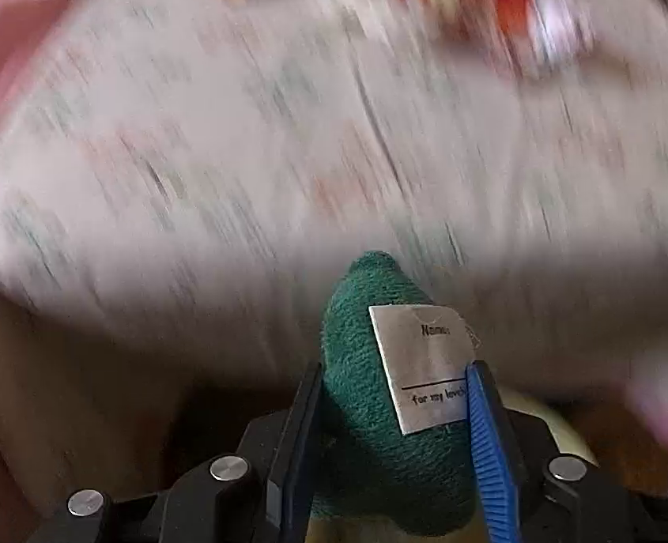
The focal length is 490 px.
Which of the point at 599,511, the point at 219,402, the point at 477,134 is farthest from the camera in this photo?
the point at 219,402

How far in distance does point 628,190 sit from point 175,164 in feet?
0.696

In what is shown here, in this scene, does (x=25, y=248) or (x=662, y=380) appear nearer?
(x=25, y=248)

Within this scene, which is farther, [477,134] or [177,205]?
[477,134]

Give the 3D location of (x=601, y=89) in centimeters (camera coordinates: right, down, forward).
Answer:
(15.8, -11.0, 24.6)

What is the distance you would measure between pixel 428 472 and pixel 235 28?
0.273 m

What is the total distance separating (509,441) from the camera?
0.082 metres

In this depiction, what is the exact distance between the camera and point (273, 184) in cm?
20.1

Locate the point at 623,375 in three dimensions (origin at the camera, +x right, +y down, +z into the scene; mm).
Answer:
(252, 95, 369)

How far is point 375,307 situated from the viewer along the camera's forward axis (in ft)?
0.387

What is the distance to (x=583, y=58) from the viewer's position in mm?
266

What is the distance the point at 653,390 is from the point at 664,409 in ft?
0.076

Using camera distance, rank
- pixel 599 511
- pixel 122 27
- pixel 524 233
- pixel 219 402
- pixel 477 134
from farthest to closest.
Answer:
pixel 219 402
pixel 122 27
pixel 477 134
pixel 524 233
pixel 599 511

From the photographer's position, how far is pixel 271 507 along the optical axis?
72 millimetres

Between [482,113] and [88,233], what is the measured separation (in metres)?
0.195

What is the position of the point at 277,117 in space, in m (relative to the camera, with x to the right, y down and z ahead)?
(-0.028, -0.073, 0.225)

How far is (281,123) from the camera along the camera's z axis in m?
0.223

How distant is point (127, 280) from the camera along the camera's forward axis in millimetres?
197

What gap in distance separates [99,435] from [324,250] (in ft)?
0.702

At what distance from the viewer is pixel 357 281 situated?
13.0 centimetres

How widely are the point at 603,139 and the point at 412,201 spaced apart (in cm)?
11.8

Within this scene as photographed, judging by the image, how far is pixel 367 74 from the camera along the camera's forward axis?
24.7 cm

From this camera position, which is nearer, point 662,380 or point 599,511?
point 599,511
